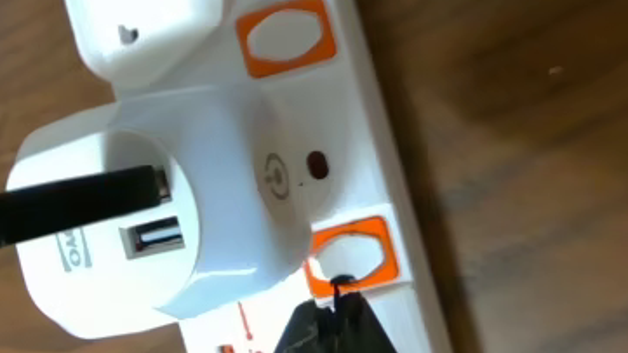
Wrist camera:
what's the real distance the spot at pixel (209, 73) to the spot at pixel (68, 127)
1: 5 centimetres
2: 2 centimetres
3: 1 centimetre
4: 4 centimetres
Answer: 4: 4 centimetres
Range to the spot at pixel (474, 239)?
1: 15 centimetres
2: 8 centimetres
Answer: 1: 15 centimetres
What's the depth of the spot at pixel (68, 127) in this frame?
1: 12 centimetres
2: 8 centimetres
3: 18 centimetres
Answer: 1: 12 centimetres
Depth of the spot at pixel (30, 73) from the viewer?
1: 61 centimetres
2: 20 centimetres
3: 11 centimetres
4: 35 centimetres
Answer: 2: 20 centimetres
